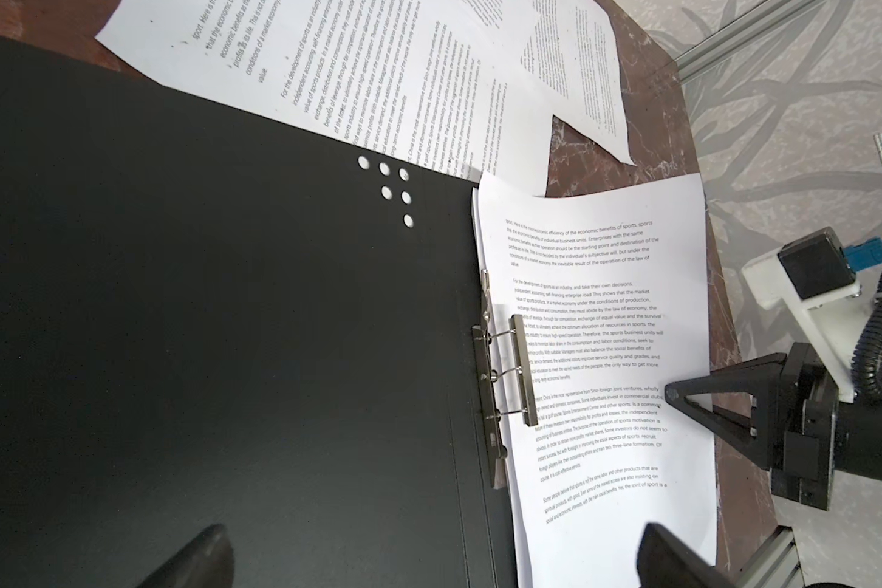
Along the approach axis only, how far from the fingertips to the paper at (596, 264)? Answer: 0.275 m
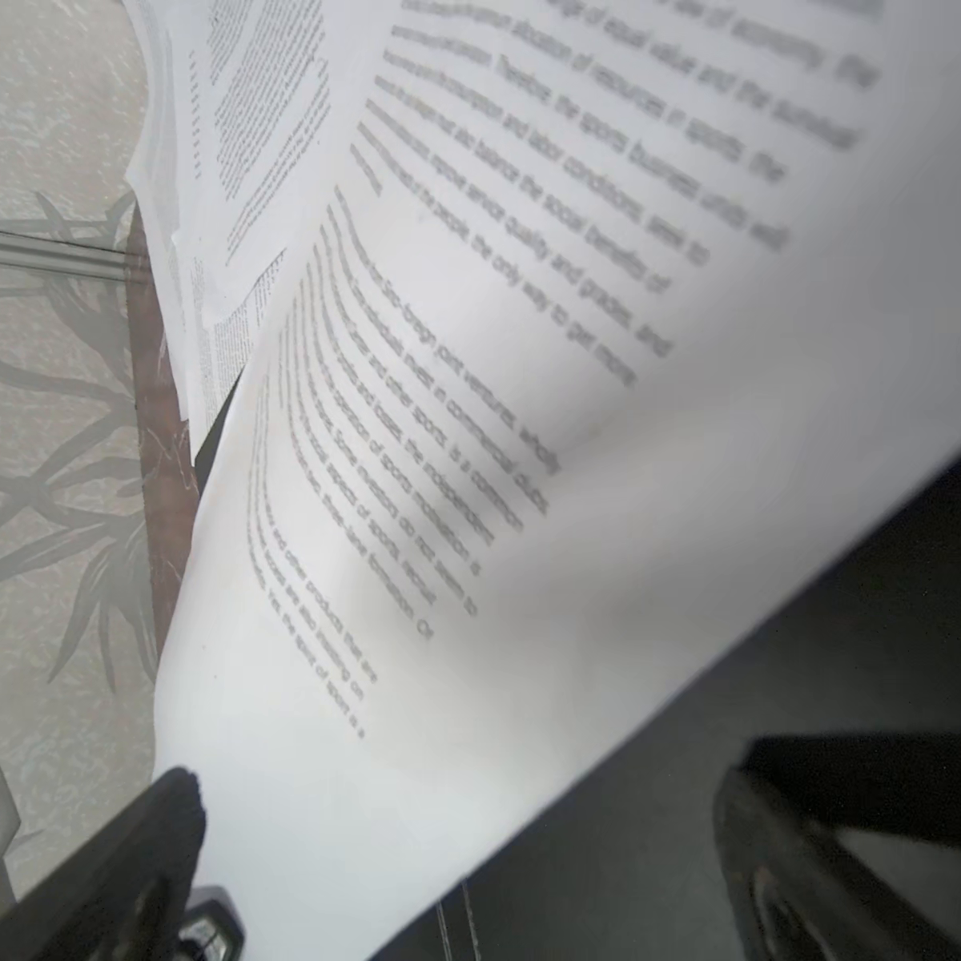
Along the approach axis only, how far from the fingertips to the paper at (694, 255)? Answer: 0.026 m
